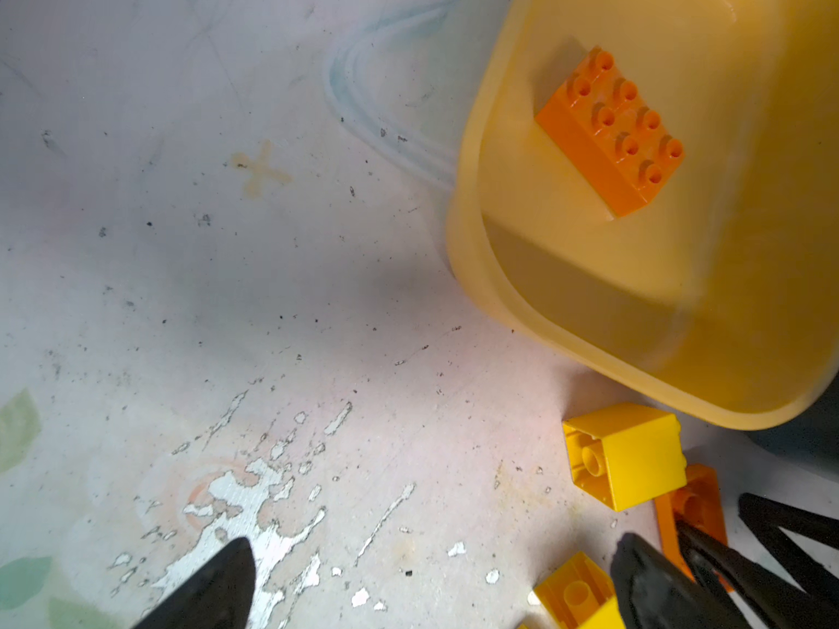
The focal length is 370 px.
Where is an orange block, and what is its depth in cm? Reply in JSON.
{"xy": [611, 131], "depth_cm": 16.6}
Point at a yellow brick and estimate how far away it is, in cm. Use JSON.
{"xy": [625, 455], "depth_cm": 16.1}
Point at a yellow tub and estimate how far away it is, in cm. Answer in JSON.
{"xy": [807, 219], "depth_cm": 16.5}
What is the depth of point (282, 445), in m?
0.160
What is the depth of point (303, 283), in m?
0.162
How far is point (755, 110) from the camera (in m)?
0.204
